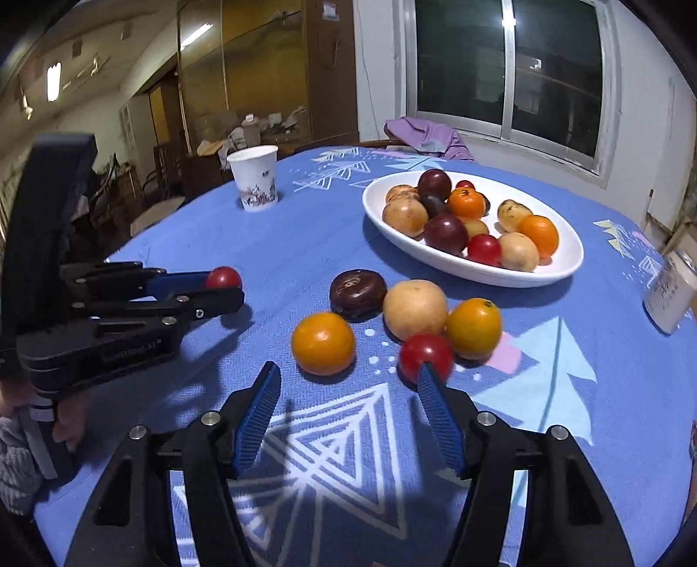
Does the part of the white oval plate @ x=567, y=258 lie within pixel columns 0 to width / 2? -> no
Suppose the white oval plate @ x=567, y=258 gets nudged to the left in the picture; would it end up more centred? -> yes
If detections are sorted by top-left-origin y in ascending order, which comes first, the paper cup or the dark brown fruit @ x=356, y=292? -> the paper cup
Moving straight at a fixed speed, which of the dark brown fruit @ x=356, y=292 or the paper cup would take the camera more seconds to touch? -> the paper cup
